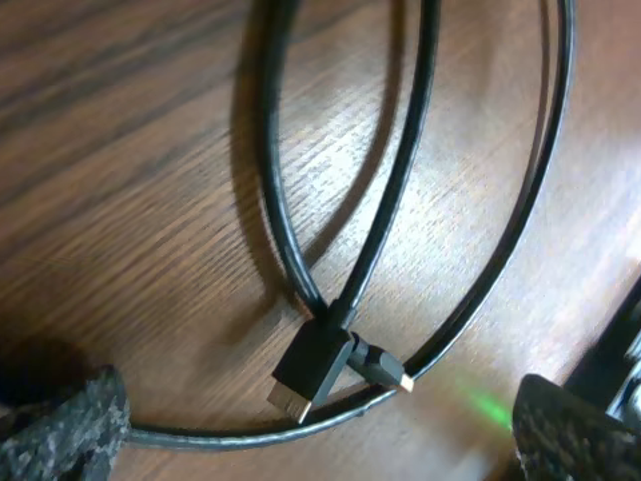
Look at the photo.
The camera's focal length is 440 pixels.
> From this vantage point, how far off is the spot at (x=158, y=189) (metres)? Reply in plain English.
0.097 metres or so.
> What distance is the spot at (x=432, y=31) from the camera at (metres)? Reply in plain English.
I'd say 0.125 metres.
> 0.04 metres — is the spot at (x=39, y=90) closer than that to the camera? Yes or no?
no
> Nearer to camera: the spot at (x=450, y=257), or the spot at (x=130, y=275)? Reply in plain English.
The spot at (x=130, y=275) is closer to the camera.
> Checking: how far is the spot at (x=569, y=416) from my camera right now (metres)? Reply in plain English.
The camera is 0.075 metres from the spot at (x=569, y=416).
> How far away does the spot at (x=110, y=384) sit from the point where this was shot (metres)? Reply in plain English.
Somewhere near 0.088 metres.
